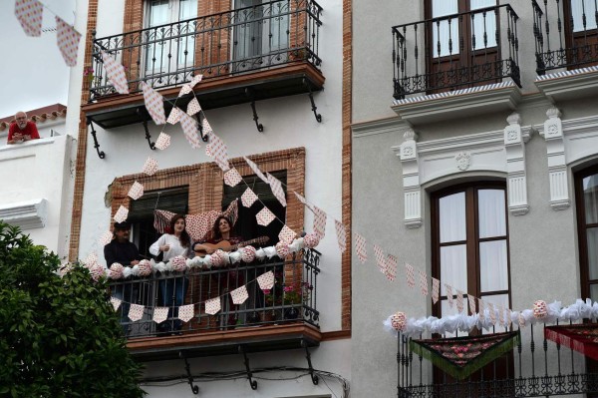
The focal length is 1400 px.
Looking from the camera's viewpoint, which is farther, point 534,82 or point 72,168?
point 72,168

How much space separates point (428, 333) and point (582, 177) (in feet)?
9.21

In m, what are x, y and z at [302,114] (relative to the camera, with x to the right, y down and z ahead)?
(0.05, -1.19, 19.77)

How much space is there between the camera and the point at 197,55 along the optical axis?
20781mm

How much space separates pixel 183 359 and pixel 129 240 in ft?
8.09

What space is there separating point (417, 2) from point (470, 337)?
16.7 feet

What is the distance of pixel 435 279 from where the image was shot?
1738 centimetres

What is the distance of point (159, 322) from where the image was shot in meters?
18.8

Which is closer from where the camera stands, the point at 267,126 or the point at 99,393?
the point at 99,393

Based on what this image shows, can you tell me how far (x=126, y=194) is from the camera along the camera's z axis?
2067 cm

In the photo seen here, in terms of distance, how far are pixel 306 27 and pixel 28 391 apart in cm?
697

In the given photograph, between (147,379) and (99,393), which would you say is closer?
(99,393)

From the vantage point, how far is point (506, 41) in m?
18.6

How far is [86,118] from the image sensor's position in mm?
21156

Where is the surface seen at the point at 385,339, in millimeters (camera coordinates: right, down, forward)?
(1099, 1791, 17906)

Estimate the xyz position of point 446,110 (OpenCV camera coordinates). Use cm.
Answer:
(191, -116, 1830)

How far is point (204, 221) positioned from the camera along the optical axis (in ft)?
64.2

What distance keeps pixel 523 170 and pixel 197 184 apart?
491 cm

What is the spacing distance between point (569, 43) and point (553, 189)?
2.07 metres

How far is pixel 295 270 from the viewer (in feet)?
61.2

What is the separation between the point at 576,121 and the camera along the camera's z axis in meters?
17.7
